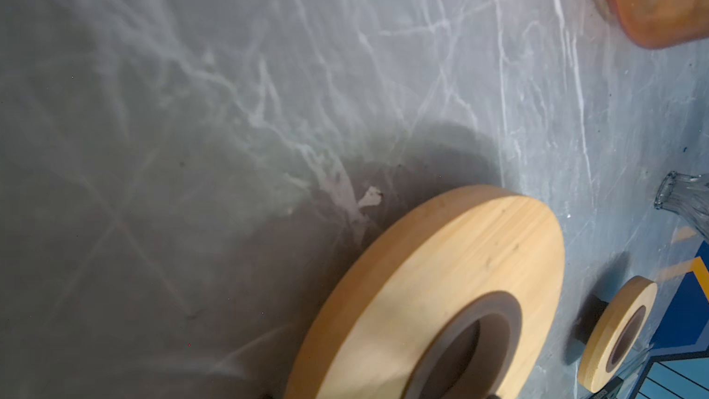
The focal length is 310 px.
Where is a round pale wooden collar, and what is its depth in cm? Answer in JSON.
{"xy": [614, 335], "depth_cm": 23.3}
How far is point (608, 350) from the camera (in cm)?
23.8
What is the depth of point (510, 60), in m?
0.104
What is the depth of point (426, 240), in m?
0.071
